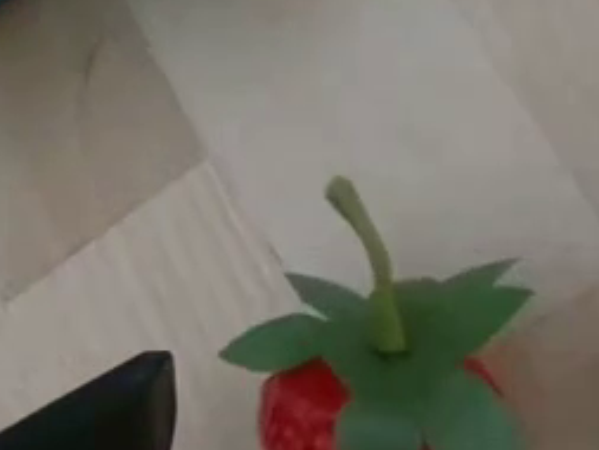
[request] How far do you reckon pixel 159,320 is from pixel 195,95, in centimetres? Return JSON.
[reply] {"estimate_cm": 3.9}
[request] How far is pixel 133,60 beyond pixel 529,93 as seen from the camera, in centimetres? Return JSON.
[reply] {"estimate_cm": 2.1}
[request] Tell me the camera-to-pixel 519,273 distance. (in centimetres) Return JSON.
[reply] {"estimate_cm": 11.5}
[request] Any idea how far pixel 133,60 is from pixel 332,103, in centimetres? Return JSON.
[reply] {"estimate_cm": 3.8}
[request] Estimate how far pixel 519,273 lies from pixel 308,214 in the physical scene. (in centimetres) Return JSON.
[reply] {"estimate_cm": 3.5}
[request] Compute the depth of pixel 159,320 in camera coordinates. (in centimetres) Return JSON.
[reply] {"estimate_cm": 13.2}
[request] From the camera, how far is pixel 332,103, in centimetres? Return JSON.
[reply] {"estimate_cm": 12.7}
